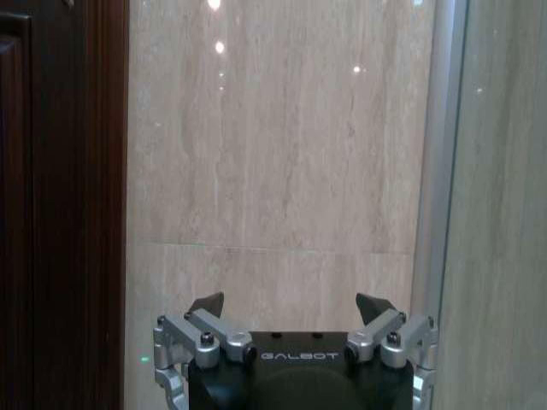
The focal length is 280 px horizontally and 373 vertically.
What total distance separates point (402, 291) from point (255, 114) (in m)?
0.360

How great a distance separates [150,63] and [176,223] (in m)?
0.187

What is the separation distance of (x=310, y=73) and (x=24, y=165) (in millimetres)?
519

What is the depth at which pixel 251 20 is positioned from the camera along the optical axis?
1.427 feet

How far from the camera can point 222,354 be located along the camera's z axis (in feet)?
0.426

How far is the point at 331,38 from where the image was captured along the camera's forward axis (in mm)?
458

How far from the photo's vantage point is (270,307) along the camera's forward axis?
1.540 ft

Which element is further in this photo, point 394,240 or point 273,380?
point 394,240

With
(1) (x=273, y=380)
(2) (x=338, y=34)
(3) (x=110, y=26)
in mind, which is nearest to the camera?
(1) (x=273, y=380)

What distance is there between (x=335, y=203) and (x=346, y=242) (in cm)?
5.6

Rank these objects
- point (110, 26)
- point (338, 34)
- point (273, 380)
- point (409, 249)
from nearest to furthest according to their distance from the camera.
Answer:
point (273, 380) < point (110, 26) < point (338, 34) < point (409, 249)

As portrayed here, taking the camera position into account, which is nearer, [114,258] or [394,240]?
[114,258]

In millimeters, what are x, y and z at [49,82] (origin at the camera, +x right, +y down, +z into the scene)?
(-400, -169, 480)

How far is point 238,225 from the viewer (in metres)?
0.454

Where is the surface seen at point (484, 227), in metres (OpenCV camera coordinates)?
(0.384, 0.025, 0.500)

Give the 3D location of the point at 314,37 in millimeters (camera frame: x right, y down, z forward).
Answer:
(64, -214, 453)

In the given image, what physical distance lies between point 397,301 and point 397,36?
1.170ft

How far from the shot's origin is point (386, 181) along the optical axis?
49.0 cm

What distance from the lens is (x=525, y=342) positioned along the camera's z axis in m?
0.533

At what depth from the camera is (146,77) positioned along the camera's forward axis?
0.416 m

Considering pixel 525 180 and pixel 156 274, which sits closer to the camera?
pixel 156 274

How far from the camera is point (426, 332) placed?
14.6cm

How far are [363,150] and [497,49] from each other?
28.0 cm
